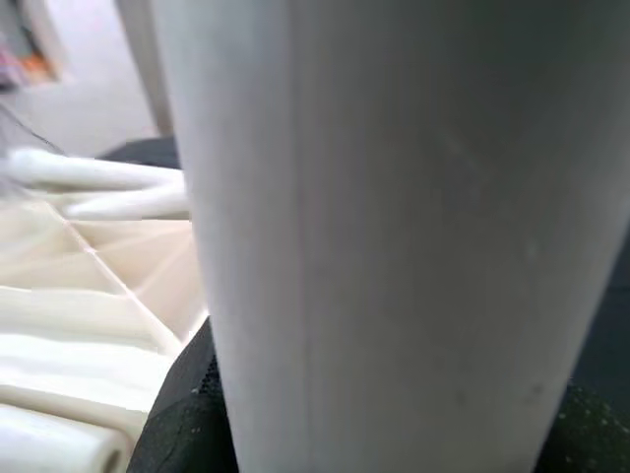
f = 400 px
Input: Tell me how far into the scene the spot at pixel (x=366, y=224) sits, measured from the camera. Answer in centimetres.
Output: 5.1 centimetres
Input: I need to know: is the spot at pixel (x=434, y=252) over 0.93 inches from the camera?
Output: yes
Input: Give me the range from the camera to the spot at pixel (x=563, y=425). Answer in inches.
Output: 2.5 inches
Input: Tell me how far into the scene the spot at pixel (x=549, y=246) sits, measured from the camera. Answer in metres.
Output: 0.052 metres
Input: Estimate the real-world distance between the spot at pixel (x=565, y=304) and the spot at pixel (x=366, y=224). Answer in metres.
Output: 0.032 metres
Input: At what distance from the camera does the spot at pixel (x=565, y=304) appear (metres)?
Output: 0.056 metres
